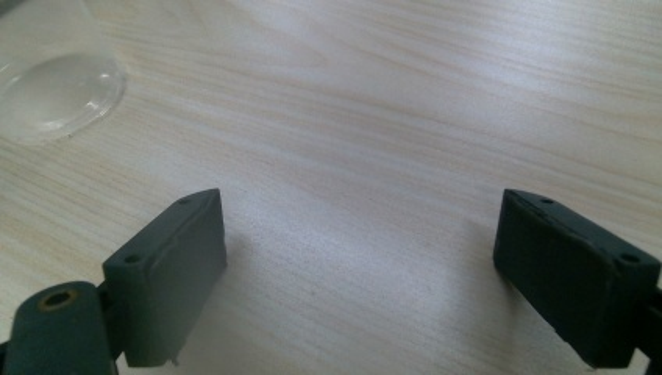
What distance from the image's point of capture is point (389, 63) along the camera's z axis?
5.67 inches

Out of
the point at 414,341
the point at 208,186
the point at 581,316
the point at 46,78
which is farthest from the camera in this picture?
the point at 46,78

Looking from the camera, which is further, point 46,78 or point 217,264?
point 46,78

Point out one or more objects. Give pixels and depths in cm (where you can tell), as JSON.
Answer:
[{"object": "table", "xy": [391, 117], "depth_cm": 13.0}, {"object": "clear cup", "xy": [47, 71]}]

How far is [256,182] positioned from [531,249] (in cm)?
8.3

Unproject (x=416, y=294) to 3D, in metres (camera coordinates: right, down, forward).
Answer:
(0.025, 0.031, 0.099)

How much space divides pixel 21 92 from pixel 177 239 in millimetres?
125

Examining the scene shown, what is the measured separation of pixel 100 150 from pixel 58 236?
3.3 centimetres

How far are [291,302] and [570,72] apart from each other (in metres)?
0.146

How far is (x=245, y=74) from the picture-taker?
0.462 ft

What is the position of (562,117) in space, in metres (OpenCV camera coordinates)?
(0.090, -0.027, 0.130)

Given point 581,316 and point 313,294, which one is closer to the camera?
point 581,316

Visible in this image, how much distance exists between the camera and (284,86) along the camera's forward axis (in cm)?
13.7

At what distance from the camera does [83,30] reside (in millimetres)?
152

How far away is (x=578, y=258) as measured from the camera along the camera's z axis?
0.064 m

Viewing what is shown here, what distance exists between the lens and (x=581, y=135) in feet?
0.415

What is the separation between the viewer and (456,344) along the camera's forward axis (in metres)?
0.092

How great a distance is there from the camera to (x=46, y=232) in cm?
10.7
